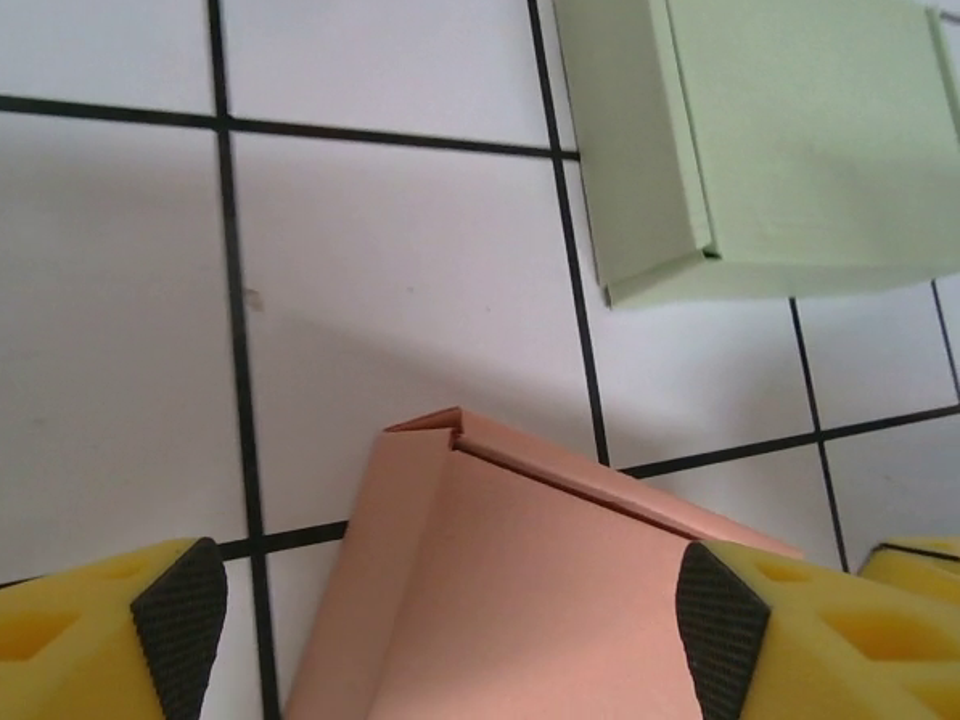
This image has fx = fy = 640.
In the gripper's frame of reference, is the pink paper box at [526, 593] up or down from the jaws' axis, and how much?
down: 0.027 m
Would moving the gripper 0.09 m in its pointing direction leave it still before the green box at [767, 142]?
yes
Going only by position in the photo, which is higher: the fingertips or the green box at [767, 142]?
the green box at [767, 142]
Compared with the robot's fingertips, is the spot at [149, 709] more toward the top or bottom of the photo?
bottom
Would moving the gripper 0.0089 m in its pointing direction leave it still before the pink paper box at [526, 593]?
yes
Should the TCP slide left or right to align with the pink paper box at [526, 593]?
right
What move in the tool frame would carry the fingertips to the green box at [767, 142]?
right: 0.090 m / up: 0.042 m / forward: 0.117 m
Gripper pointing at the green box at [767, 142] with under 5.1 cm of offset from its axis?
no
